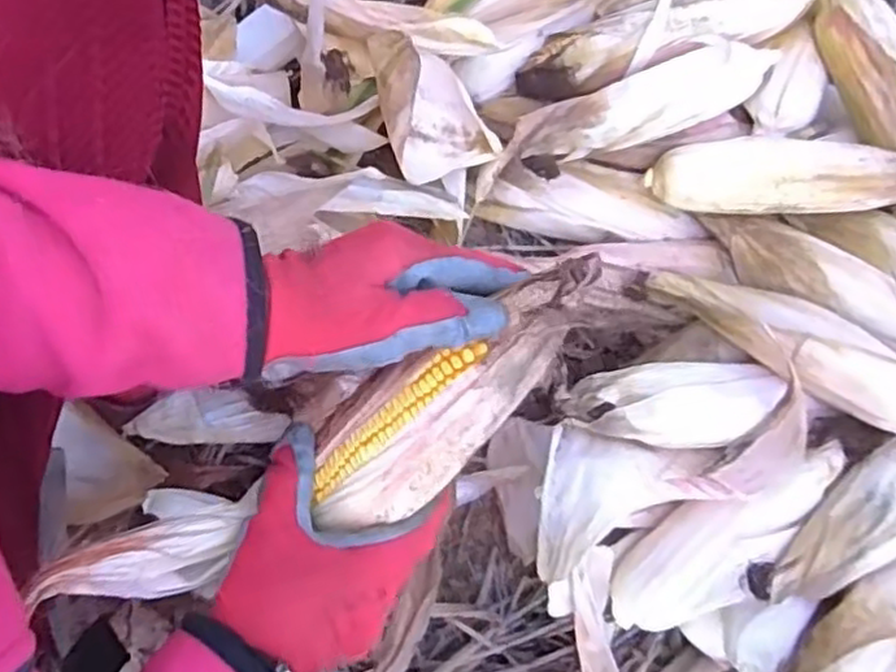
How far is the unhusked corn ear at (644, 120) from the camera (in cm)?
67.0
